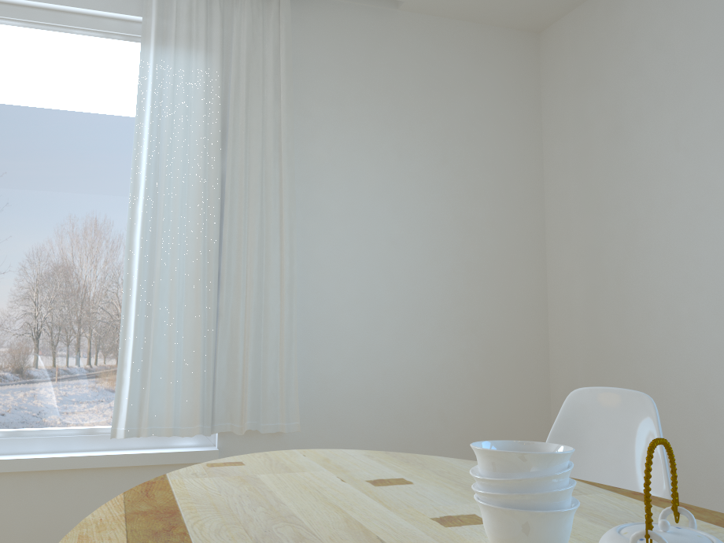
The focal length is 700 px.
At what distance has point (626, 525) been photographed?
82 centimetres

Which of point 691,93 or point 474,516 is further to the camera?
point 691,93

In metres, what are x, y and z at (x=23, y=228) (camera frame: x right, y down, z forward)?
(-1.45, -0.18, 2.95)

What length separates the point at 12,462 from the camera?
2749mm

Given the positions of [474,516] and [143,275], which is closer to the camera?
[474,516]

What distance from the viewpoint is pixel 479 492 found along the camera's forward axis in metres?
1.03

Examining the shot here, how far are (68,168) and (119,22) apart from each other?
718 mm

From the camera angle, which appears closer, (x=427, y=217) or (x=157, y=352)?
(x=157, y=352)

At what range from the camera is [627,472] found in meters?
1.93

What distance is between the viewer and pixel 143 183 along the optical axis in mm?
2976

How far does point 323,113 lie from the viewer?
3.35 m

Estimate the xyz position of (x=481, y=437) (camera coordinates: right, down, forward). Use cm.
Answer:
(59, 82, 350)

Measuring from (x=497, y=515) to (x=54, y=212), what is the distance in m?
2.58

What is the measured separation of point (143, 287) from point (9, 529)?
1067 millimetres

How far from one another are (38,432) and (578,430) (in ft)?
7.06

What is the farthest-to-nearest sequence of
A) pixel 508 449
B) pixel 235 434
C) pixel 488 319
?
pixel 488 319 > pixel 235 434 > pixel 508 449

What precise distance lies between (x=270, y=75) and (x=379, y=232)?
912 mm

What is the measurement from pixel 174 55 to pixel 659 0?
7.01 ft

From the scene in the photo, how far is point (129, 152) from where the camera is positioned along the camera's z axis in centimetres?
312

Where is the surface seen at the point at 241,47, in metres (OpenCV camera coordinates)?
(-0.56, -1.04, 3.18)

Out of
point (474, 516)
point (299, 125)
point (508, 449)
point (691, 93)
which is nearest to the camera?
point (508, 449)

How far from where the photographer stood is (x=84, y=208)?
9.97ft

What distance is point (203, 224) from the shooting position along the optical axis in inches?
118
